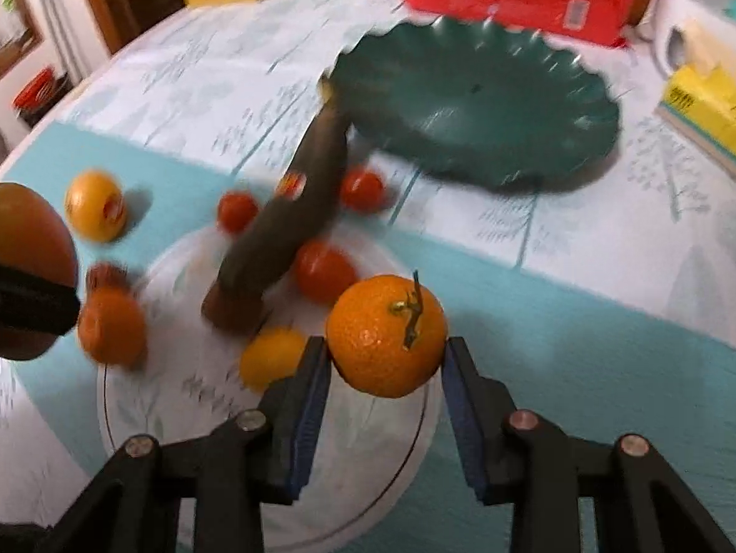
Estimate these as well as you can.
Measuring sideways from the plate at [479, 103], which edge of the frame, left or right, could a ruler reach only in the longest distance? Return JSON.
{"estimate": "left"}
To move the plate at [479, 103] away from the middle of the image, do I slide it right or left? Return JSON.
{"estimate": "right"}
